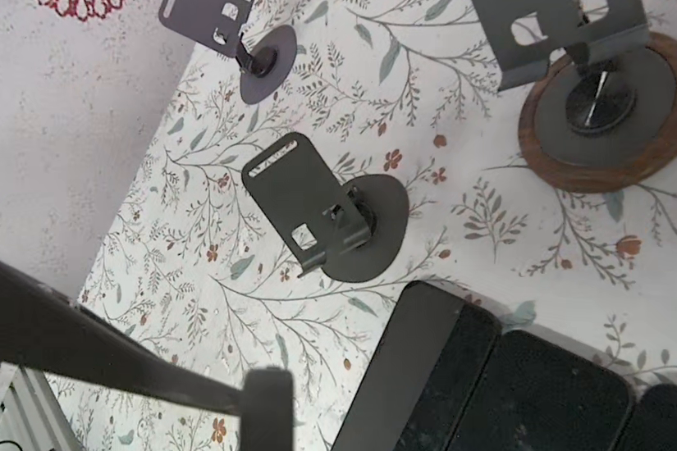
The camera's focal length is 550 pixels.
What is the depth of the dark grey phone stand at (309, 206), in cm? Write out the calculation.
True size ≈ 12.3 cm
Endpoints: (242, 175), (399, 248)
Size in the image = √((399 - 242)² + (248 - 175)²) = 173 px
Depth = focal length × true size / size in the image = 550 × 12.3 / 173 = 39.1 cm
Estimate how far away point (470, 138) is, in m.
0.379
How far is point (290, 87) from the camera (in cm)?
54.2
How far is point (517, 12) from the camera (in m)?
0.276
